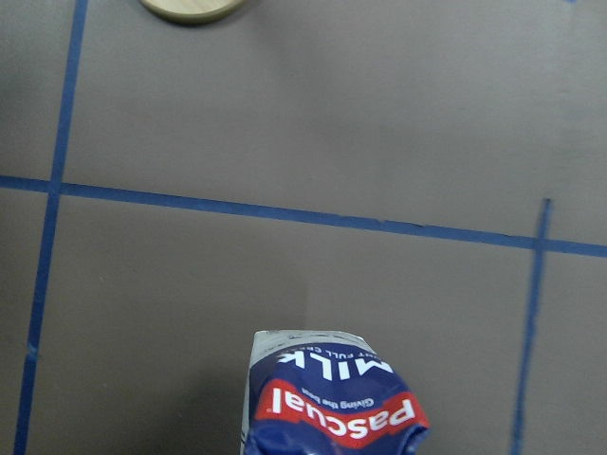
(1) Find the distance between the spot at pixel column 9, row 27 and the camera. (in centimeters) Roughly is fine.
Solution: 36 centimeters
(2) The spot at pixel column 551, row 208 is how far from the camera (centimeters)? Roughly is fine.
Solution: 36 centimeters
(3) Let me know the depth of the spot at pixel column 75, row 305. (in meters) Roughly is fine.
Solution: 0.36 meters
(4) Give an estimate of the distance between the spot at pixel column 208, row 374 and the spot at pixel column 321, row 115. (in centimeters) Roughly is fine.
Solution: 23 centimeters
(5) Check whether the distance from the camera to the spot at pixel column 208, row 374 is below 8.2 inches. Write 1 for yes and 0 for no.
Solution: 0
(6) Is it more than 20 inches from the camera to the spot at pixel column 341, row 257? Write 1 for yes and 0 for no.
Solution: 0
